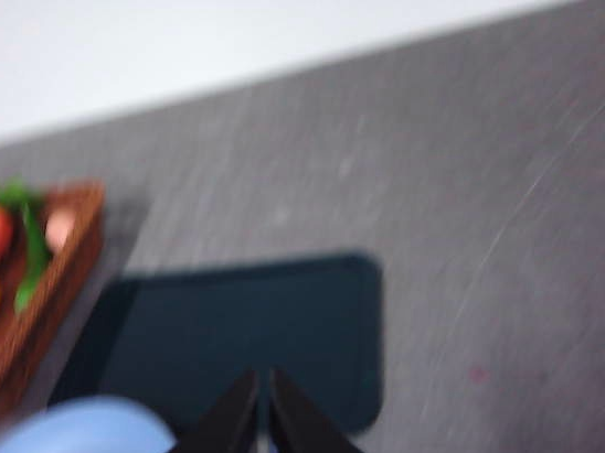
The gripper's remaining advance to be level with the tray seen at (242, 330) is twenty-five centimetres.
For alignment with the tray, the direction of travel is left.
